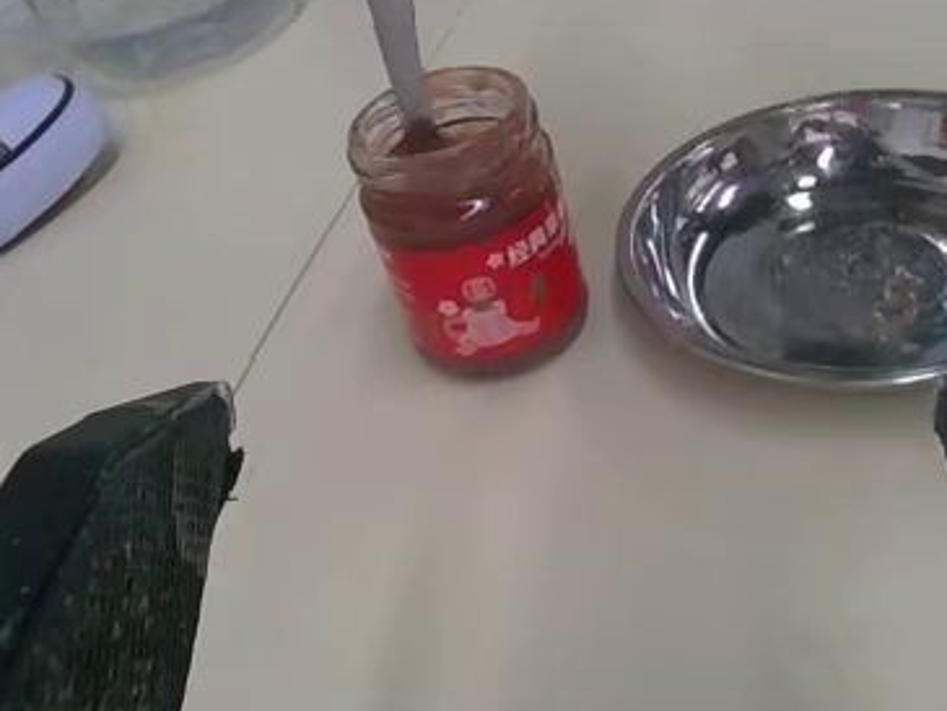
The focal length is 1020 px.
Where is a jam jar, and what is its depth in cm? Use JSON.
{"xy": [460, 185], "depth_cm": 27.8}
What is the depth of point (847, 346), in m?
0.28
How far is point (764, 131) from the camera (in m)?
0.35
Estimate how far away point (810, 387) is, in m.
0.28
